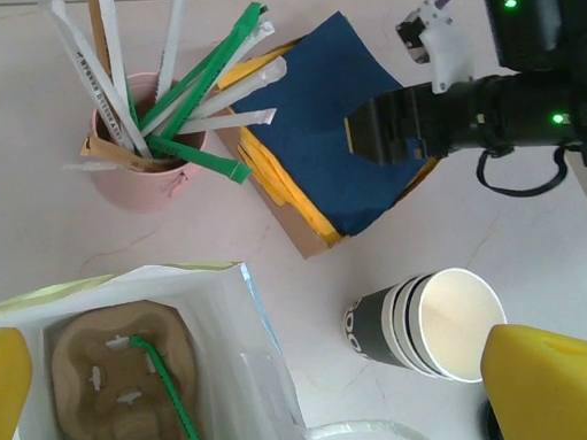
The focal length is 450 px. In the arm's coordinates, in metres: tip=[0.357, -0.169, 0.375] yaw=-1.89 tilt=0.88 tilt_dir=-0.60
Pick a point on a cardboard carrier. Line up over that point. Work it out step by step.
Cardboard carrier: at (121, 367)
Spot straight below the gripper: (130, 362)
Offset right in the picture ≈ -0.008 m
Offset up in the picture ≈ -0.005 m
Picture right, in the arm's axes = (cos(yaw), sin(yaw)) = (cos(-1.89), sin(-1.89)) = (-0.314, -0.949)
Picture up, in the arm's axes = (-sin(yaw), cos(yaw)) = (0.949, -0.314)
Move = offset right × picture right + offset up × picture up = -0.008 × (-0.314, -0.949) + (-0.005) × (0.949, -0.314) = (-0.002, 0.009) m
Target = tip + move = (0.357, -0.169) + (-0.002, 0.009) = (0.355, -0.160) m
Distance to move = √((-0.002)² + 0.009²) = 0.009 m
Lined up before moving (within 0.02 m)? 0.009 < 0.02, so yes
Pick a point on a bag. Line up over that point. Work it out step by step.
Bag: at (224, 286)
Spot straight below the gripper: (130, 362)
Offset right in the picture ≈ 0.025 m
Offset up in the picture ≈ 0.033 m
Picture right, in the arm's axes = (cos(yaw), sin(yaw)) = (cos(-1.89), sin(-1.89)) = (-0.314, -0.949)
Picture up, in the arm's axes = (-sin(yaw), cos(yaw)) = (0.949, -0.314)
Move = offset right × picture right + offset up × picture up = 0.025 × (-0.314, -0.949) + 0.033 × (0.949, -0.314) = (0.023, -0.034) m
Target = tip + move = (0.357, -0.169) + (0.023, -0.034) = (0.380, -0.203) m
Distance to move = √(0.023² + (-0.034)²) = 0.041 m
Lined up before moving (within 0.02 m)? 0.041 ≥ 0.02, so no
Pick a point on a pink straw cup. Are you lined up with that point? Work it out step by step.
Pink straw cup: at (138, 183)
Spot straight below the gripper: (130, 362)
Offset right in the picture ≈ -0.013 m
Offset up in the picture ≈ 0.137 m
Picture right, in the arm's axes = (cos(yaw), sin(yaw)) = (cos(-1.89), sin(-1.89)) = (-0.314, -0.949)
Picture up, in the arm's axes = (-sin(yaw), cos(yaw)) = (0.949, -0.314)
Move = offset right × picture right + offset up × picture up = -0.013 × (-0.314, -0.949) + 0.137 × (0.949, -0.314) = (0.134, -0.031) m
Target = tip + move = (0.357, -0.169) + (0.134, -0.031) = (0.491, -0.200) m
Distance to move = √(0.134² + (-0.031)²) = 0.138 m
Lined up (within 0.02 m)? 0.138 ≥ 0.02, so no
